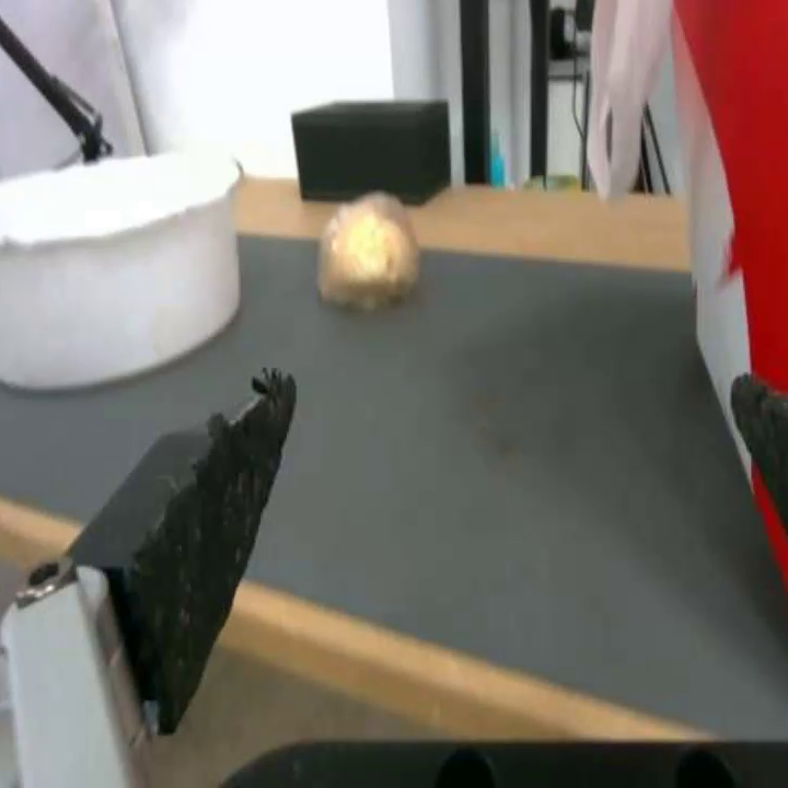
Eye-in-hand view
Judging by the image, how wide do you think the beige paper ball is? Give it in meters. Digits only. 0.088
What is the distance between the camera and the black tissue box? Give it in meters. Digits only. 0.749
